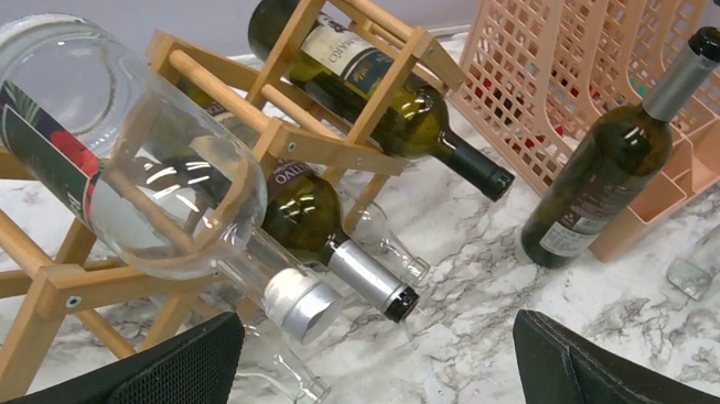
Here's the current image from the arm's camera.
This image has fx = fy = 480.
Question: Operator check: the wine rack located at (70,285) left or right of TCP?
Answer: left

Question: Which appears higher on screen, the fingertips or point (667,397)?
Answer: the fingertips

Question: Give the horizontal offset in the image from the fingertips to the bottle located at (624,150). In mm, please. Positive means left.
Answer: -205

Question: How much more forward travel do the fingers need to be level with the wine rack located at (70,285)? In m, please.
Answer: 0.059

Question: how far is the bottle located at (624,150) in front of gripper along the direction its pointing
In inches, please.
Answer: 10.2

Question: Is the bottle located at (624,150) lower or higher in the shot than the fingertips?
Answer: higher

